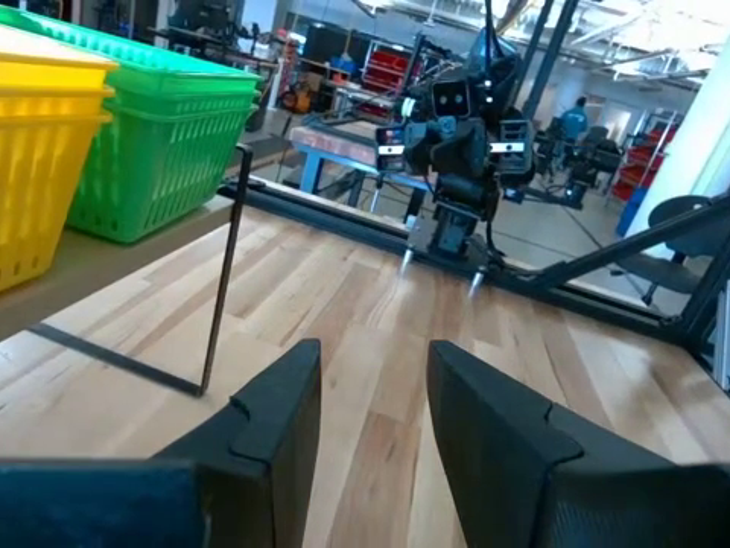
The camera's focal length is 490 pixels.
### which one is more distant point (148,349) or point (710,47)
point (710,47)

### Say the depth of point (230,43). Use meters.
4.027

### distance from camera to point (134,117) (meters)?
0.169

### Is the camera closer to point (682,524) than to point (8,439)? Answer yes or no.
Yes

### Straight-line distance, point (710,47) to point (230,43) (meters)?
3.720

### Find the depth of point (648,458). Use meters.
0.061

